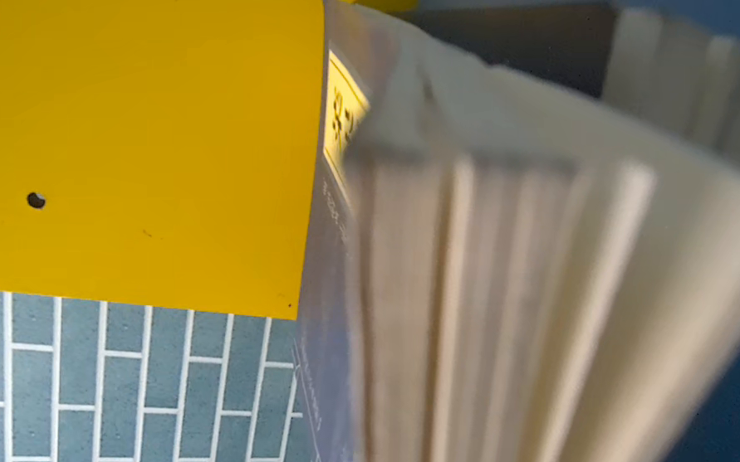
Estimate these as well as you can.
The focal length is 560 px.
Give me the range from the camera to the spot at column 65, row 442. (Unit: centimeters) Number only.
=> 61.8
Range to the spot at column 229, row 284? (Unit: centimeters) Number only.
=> 25.2
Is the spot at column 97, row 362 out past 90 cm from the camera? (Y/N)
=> N
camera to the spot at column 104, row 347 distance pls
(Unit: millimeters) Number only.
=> 604
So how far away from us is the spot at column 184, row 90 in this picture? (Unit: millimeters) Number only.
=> 227
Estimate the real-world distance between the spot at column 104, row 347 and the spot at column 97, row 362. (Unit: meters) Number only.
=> 0.018
